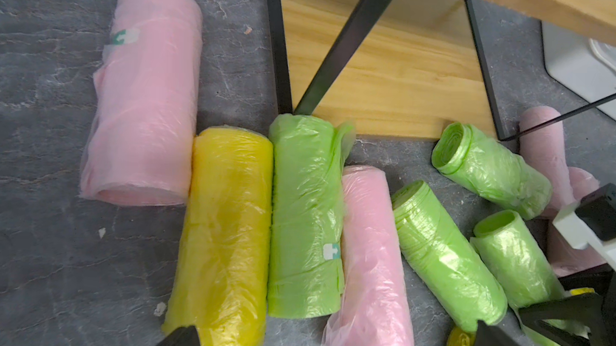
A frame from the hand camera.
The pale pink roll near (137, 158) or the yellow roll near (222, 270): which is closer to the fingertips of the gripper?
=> The yellow roll.
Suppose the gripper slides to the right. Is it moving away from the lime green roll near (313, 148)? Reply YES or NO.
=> YES.
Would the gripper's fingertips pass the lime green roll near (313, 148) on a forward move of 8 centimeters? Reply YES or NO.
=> NO.
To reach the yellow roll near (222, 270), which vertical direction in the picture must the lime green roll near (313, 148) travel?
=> Down.
